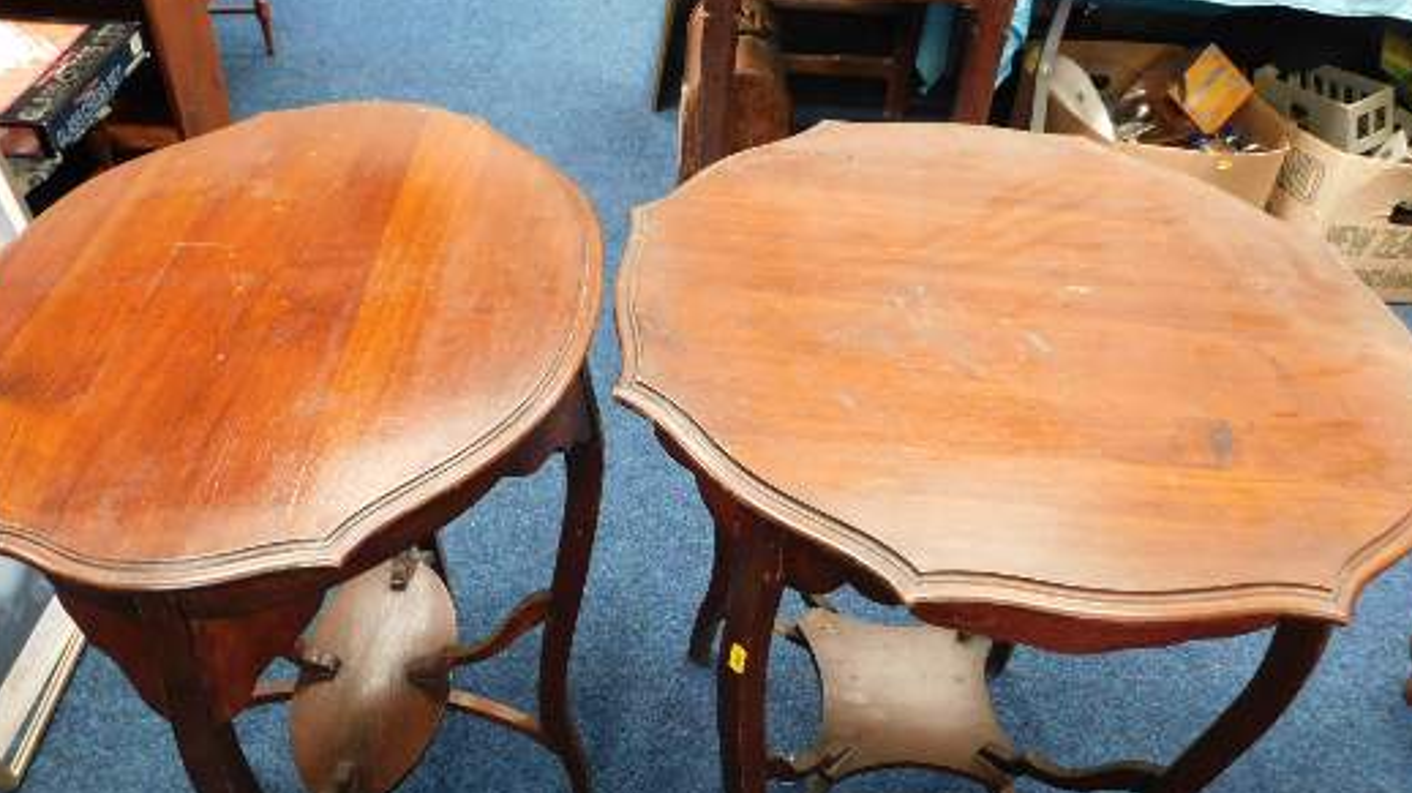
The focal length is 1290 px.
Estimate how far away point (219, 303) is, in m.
1.151
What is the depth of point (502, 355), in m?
1.112
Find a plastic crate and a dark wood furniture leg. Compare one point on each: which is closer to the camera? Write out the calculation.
Plastic crate: at (1331, 104), depth ≈ 242.1 cm
Dark wood furniture leg: at (742, 728), depth ≈ 123.8 cm
Compare the depths: 123.8 < 242.1
Closer: dark wood furniture leg
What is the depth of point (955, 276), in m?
1.232
